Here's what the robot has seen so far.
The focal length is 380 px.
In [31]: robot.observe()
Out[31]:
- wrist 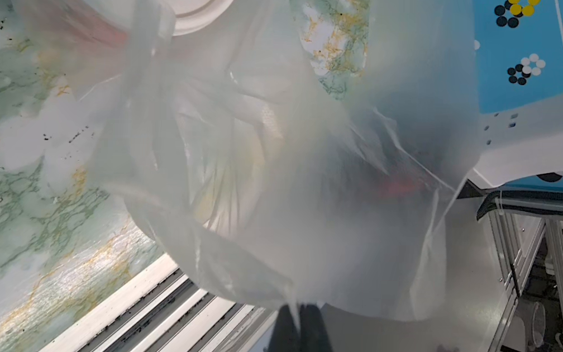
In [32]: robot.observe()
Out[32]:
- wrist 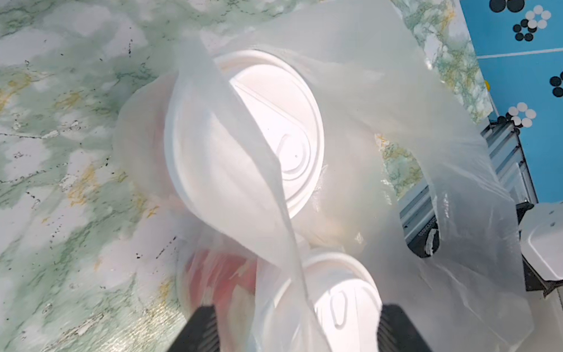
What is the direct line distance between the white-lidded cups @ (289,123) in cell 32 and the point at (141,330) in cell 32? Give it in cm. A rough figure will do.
The straight-line distance between the white-lidded cups @ (289,123) in cell 32 and the point at (141,330) in cell 32 is 23 cm.

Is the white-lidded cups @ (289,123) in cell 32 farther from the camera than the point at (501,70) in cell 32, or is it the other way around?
Of the white-lidded cups @ (289,123) in cell 32 and the point at (501,70) in cell 32, the one farther from the camera is the point at (501,70) in cell 32.

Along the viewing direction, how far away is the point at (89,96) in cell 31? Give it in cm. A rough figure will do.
Measured from the camera, the point at (89,96) in cell 31 is 29 cm away.

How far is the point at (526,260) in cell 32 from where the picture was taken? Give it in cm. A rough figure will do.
Seen from the camera, the point at (526,260) in cell 32 lies at a depth of 41 cm.

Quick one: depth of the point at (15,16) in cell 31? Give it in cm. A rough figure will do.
In camera coordinates, the point at (15,16) in cell 31 has a depth of 25 cm.

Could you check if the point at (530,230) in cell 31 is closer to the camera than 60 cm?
No

